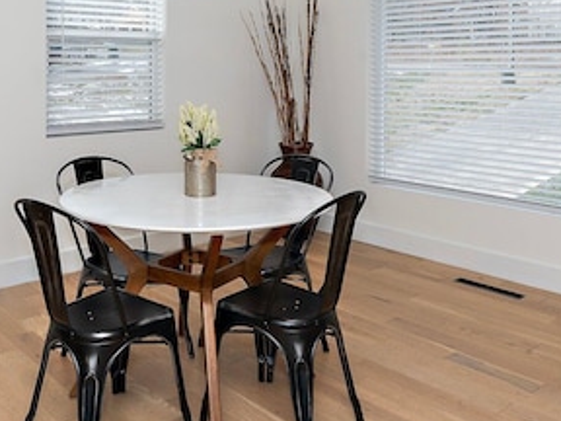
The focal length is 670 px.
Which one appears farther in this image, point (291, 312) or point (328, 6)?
point (328, 6)

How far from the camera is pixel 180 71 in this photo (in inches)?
176

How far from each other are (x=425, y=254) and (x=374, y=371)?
1.83 m

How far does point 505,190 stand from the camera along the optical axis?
4.30m

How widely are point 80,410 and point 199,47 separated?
3018 millimetres

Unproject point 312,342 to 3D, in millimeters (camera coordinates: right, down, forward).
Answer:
(96, 428, 2310)

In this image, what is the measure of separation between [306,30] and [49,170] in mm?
2303

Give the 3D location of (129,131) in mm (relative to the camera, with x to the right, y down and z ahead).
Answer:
(-978, -510, 4224)

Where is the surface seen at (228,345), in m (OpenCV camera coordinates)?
(-0.25, 0.61, 3.14)

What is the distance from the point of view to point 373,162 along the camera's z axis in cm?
490

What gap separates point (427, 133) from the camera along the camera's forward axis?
15.1 ft

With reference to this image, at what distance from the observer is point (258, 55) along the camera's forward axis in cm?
498

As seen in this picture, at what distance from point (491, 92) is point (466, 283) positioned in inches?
45.9

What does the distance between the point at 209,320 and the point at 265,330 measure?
0.69ft

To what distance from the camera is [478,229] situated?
14.5 ft

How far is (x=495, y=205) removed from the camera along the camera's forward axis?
4.31m

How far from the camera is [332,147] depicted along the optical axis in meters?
5.09

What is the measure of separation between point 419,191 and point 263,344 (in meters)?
2.23

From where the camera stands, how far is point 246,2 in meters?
4.82

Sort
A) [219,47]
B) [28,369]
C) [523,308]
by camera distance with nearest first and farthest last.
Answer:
[28,369] < [523,308] < [219,47]

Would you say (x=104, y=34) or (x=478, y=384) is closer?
(x=478, y=384)

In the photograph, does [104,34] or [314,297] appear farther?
[104,34]

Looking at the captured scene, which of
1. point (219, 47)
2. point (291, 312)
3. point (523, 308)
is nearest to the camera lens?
point (291, 312)
